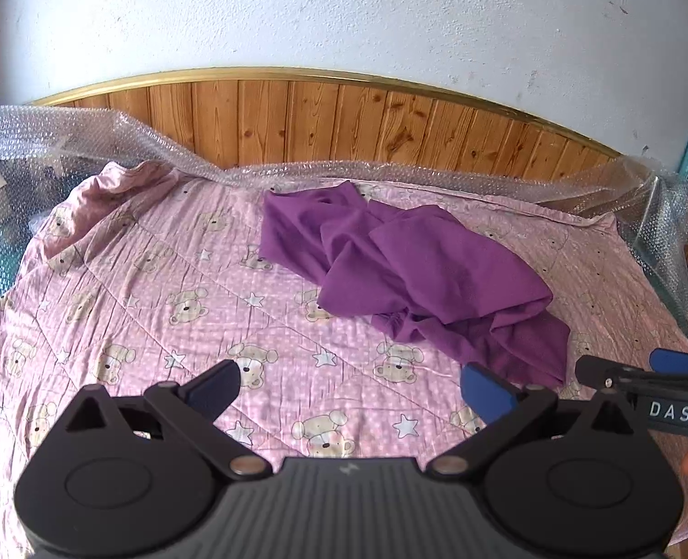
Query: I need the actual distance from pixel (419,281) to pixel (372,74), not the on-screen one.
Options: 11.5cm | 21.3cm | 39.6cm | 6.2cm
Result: 39.6cm
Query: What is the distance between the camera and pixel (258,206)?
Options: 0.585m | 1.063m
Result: 0.585m
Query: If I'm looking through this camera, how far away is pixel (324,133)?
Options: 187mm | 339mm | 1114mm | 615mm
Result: 615mm
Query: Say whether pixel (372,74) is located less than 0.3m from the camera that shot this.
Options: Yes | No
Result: No
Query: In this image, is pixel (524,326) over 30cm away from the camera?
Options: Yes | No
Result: Yes
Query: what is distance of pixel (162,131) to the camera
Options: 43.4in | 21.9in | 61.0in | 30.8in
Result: 21.9in
